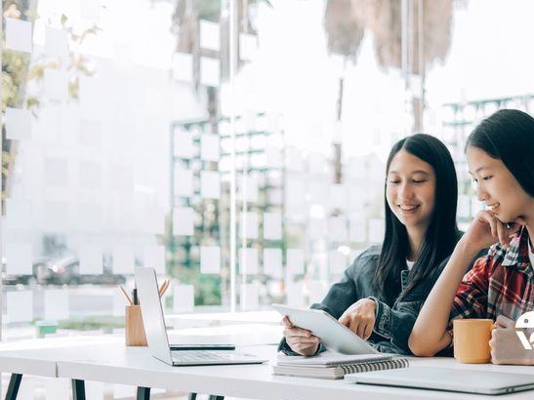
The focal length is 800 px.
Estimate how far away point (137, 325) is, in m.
1.968
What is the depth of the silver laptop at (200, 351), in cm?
158.0
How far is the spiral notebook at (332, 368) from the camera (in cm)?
130.6
